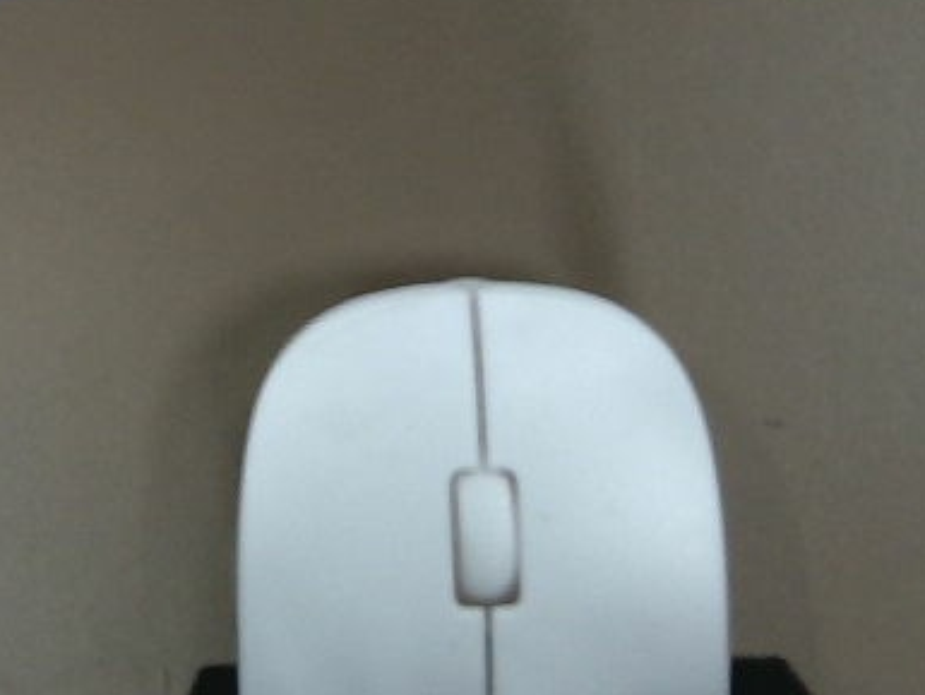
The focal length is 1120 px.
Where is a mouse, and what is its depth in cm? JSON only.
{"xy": [484, 657], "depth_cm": 13.1}
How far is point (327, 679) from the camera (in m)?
0.131
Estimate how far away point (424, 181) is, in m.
0.138
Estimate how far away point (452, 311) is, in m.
0.132
